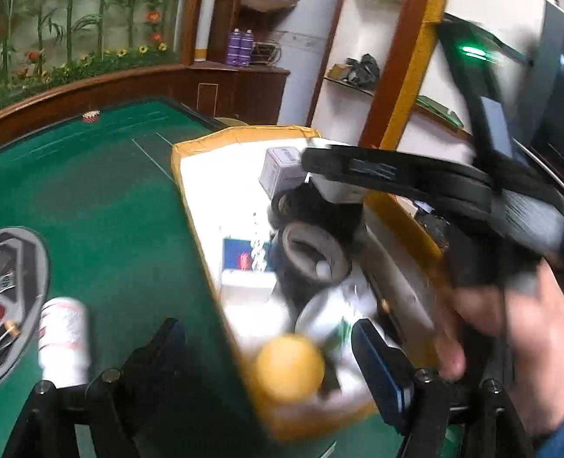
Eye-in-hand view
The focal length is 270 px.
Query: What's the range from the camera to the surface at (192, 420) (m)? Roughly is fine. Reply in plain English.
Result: That's 0.12 metres.
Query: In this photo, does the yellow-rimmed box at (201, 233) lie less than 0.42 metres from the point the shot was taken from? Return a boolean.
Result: True
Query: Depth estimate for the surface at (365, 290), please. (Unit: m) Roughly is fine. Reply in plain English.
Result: I'd estimate 0.19 metres.
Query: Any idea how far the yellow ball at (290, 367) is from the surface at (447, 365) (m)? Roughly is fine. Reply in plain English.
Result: They're about 0.09 metres apart.
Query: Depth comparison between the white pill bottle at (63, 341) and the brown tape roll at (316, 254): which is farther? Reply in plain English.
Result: That's the brown tape roll.
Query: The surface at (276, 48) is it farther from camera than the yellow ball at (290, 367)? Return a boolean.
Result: True
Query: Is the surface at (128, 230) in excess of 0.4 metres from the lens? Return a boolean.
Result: False
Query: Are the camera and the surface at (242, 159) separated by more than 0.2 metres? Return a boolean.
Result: True
